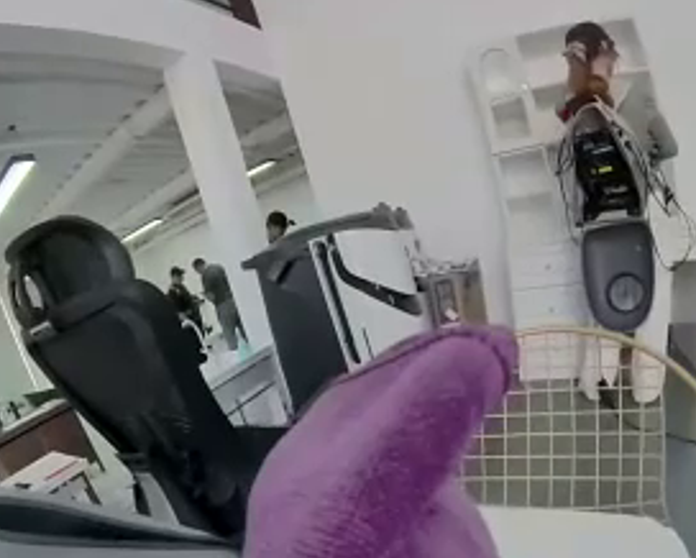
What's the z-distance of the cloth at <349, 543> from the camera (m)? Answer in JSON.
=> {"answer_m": 0.06}
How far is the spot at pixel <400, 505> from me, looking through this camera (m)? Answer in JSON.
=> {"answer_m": 0.06}
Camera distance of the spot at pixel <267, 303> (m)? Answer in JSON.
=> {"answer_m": 1.73}
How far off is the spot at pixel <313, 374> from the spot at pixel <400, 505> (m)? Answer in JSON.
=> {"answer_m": 1.70}
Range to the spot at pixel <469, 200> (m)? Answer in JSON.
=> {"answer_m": 2.48}
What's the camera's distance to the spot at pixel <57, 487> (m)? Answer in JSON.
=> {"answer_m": 1.04}
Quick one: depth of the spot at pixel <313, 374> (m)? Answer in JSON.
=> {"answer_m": 1.71}
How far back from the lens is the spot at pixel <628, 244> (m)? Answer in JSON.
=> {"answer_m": 1.42}
